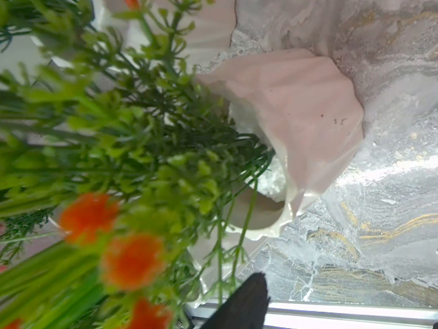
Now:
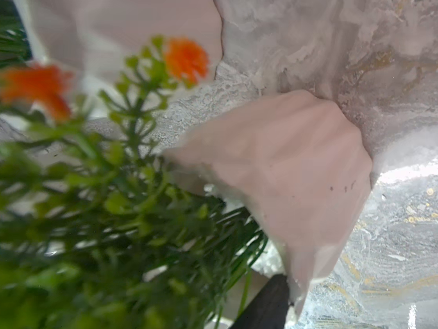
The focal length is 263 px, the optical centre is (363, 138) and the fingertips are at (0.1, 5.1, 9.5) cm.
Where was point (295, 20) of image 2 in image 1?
out of view
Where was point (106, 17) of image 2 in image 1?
out of view
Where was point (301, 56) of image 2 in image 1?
[301, 19]
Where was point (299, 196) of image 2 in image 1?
[294, 115]
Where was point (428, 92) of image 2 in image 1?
[407, 43]
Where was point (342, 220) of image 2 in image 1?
[333, 145]
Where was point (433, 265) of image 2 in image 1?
[420, 206]
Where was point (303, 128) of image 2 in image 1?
[299, 70]
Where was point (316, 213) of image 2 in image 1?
[307, 130]
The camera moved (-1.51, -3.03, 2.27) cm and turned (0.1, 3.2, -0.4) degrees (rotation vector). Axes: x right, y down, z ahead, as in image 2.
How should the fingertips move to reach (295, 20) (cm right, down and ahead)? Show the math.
Match in image 1: out of view, so can't triangulate
Depth by eye ≈ 14.3 cm
Right of the camera ≈ -3.7 cm
Down from the camera ≈ -5.9 cm
From the fingertips = (right, down, depth) - fingertips = (-3.7, -5.9, 14.3) - (0.1, 5.1, 9.5) = (-3.8, -11.0, 4.8) cm
Between the fingers? no
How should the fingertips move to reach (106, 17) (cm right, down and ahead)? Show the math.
Match in image 1: out of view, so can't triangulate
Depth by eye ≈ 10.5 cm
Right of the camera ≈ -10.3 cm
Down from the camera ≈ -4.5 cm
From the fingertips = (right, down, depth) - fingertips = (-10.3, -4.5, 10.5) - (0.1, 5.1, 9.5) = (-10.4, -9.6, 1.0) cm
Between the fingers? no
